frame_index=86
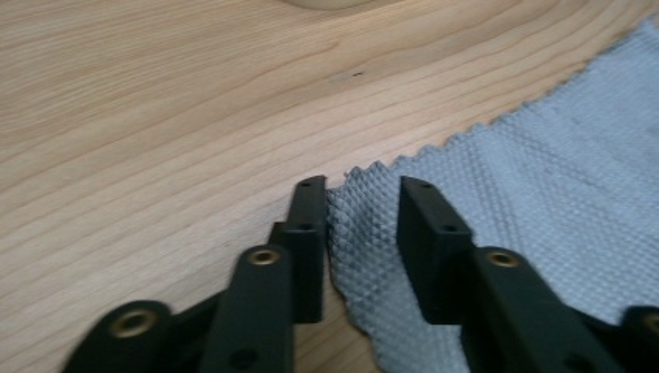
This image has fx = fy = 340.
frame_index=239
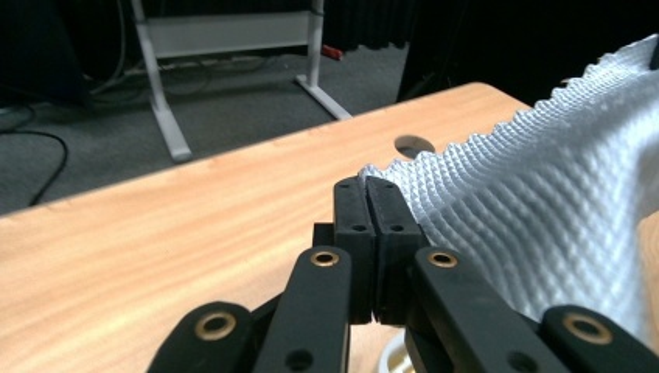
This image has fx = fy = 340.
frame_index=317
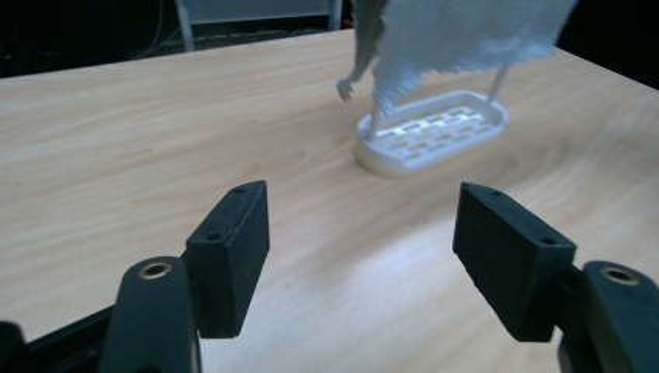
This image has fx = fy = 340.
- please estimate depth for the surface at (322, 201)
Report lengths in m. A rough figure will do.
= 0.26
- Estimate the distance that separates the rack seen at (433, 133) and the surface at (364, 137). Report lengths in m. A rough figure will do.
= 0.08
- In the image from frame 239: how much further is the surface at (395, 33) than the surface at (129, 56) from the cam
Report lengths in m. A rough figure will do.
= 0.82
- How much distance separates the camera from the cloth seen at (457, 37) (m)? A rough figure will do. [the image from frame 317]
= 0.23
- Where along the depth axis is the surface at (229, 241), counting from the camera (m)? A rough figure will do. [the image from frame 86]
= 0.10
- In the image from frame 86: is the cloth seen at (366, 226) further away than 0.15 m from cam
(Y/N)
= N
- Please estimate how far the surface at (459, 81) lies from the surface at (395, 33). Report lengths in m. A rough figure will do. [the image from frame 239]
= 1.24
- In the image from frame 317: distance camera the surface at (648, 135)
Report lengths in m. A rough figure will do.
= 0.38
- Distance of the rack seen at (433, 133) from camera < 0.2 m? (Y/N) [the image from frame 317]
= N
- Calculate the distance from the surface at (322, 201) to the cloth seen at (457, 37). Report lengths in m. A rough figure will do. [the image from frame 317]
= 0.15
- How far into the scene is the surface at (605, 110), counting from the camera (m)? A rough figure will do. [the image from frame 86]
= 0.16
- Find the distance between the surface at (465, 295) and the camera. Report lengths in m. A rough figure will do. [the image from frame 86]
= 0.07
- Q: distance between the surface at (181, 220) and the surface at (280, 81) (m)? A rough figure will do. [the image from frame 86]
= 0.07
